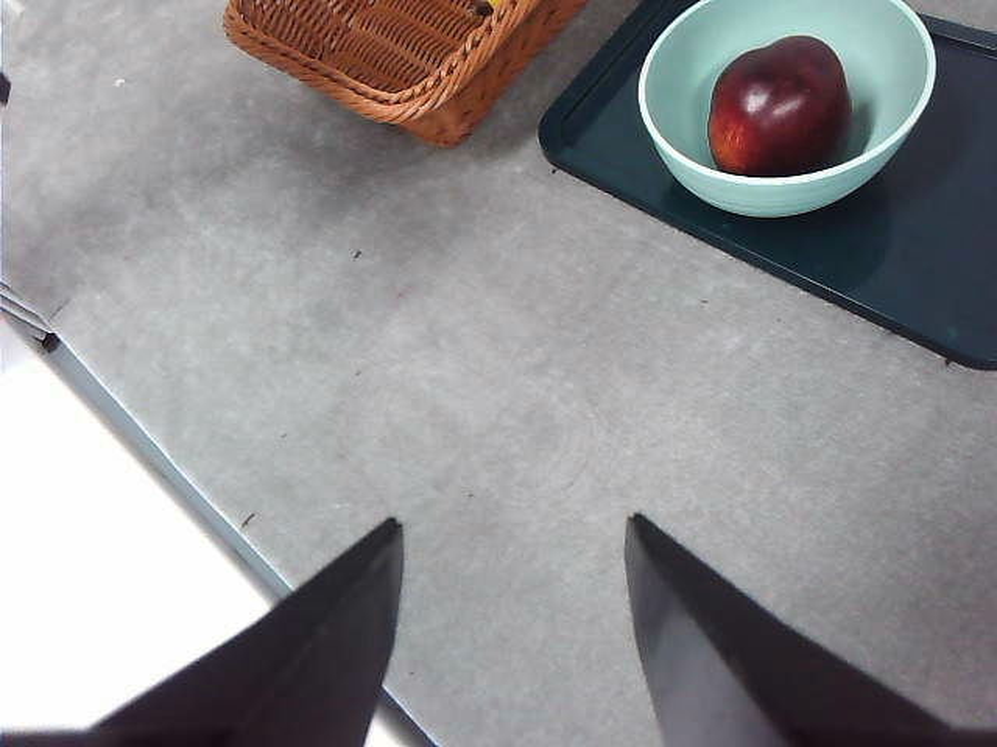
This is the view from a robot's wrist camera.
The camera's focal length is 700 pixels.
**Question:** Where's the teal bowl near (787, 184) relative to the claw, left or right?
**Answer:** The teal bowl near (787, 184)? right.

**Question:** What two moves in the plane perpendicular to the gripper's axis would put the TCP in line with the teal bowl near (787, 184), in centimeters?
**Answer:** Move the gripper 11.1 cm to the right and 4.0 cm up.

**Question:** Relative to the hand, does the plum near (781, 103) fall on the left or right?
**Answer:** Right, judging by the image.

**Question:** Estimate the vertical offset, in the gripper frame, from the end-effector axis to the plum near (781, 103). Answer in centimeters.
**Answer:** In the gripper's own frame, the vertical correction needed to align with the plum near (781, 103) is 7.0 cm up.

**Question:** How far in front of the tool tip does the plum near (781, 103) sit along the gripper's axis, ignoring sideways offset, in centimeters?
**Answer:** 21.6 cm or so.

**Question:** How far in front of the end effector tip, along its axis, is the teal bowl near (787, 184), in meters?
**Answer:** It's 0.188 m.

